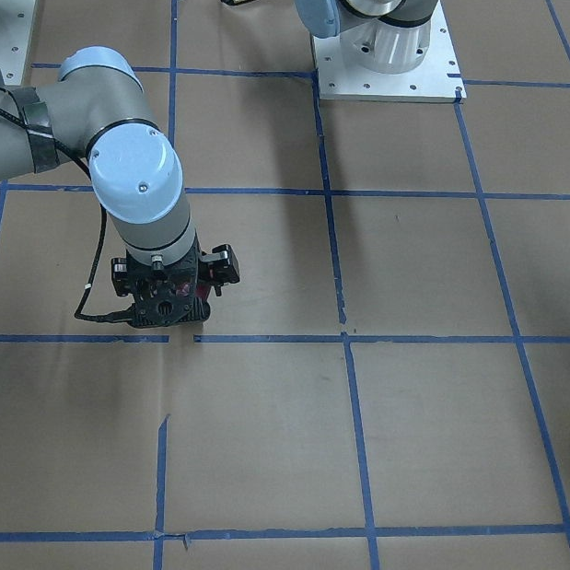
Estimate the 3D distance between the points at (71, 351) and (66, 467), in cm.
14.6
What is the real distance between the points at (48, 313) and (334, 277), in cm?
39.9
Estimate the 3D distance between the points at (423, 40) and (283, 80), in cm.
24.7
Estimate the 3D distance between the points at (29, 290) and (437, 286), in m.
0.57
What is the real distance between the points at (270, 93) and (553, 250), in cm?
50.3
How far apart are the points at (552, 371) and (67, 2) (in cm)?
98.9
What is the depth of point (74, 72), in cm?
61.9
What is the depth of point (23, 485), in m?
0.75
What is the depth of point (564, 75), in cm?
113.5
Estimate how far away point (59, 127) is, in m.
0.59
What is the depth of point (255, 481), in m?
0.77
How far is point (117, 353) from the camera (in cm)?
84.0
